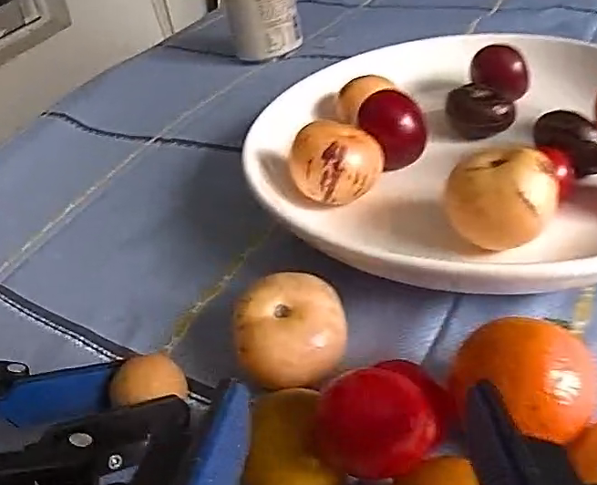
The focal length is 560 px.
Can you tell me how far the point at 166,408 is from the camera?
178 millimetres

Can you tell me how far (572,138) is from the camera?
231mm

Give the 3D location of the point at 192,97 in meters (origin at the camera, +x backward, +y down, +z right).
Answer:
(-0.467, -0.125, -0.092)

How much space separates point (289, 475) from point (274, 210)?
115 mm

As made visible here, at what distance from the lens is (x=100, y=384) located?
19.6cm

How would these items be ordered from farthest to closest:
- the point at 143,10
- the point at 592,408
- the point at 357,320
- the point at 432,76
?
the point at 143,10 > the point at 432,76 > the point at 357,320 > the point at 592,408

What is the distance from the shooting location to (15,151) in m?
0.44

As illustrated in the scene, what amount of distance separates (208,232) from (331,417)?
0.583 ft

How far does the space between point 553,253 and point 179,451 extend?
0.18m

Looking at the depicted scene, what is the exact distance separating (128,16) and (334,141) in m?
1.41

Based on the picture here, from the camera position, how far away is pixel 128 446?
0.522 feet

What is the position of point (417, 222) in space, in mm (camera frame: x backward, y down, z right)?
(-253, -9, 55)

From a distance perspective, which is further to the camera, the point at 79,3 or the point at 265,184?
the point at 79,3

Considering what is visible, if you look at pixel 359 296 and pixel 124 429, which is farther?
pixel 359 296

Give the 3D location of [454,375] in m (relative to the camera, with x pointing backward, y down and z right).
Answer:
(-0.157, 0.039, 0.045)

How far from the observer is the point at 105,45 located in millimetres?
1402

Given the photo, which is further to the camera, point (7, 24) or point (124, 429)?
point (7, 24)

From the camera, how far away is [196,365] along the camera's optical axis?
225mm

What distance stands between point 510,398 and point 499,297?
0.271ft

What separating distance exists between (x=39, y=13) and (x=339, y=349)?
1.48 metres

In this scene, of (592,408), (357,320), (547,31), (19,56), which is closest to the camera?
(592,408)

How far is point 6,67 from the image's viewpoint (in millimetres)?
1190

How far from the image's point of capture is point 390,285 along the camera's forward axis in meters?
0.24
